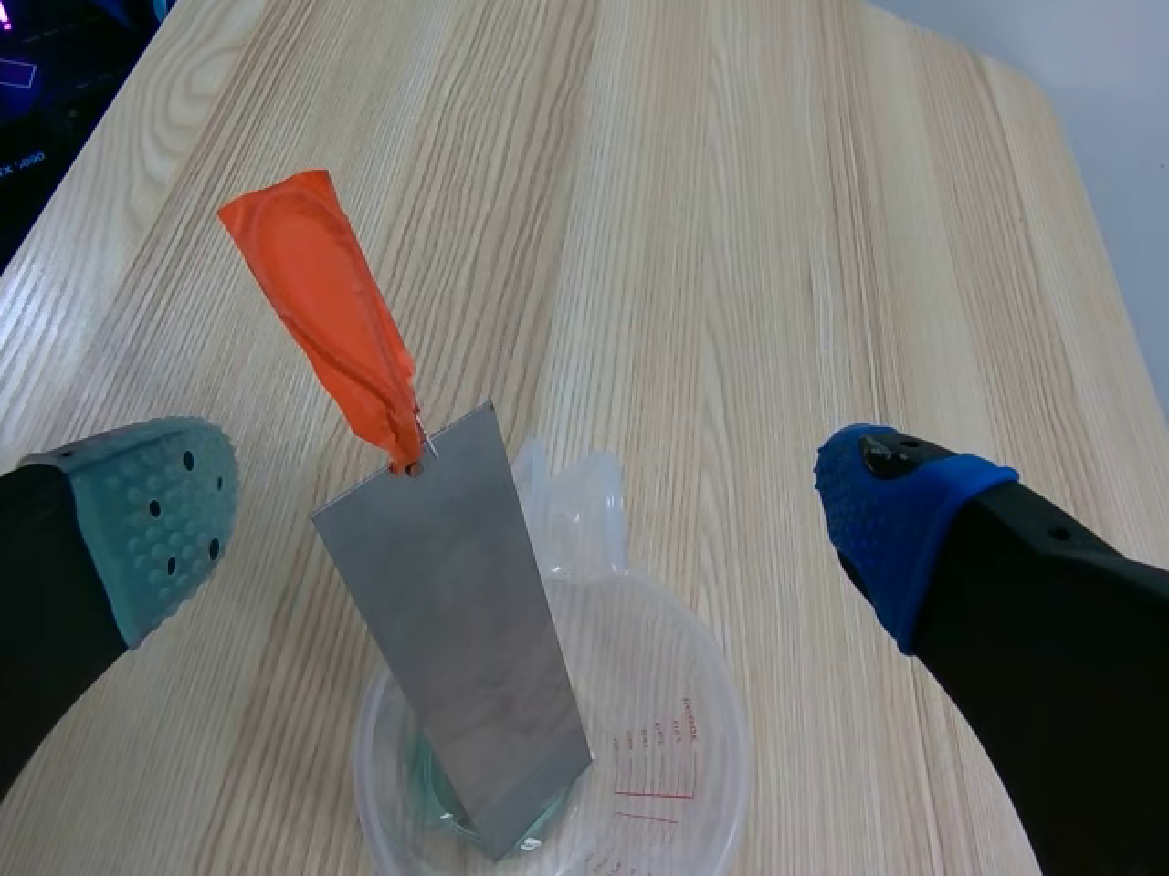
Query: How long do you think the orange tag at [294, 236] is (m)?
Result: Approximately 0.053 metres.
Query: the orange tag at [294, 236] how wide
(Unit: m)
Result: It measures about 0.016 metres.
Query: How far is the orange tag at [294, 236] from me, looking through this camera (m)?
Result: Around 0.117 metres.
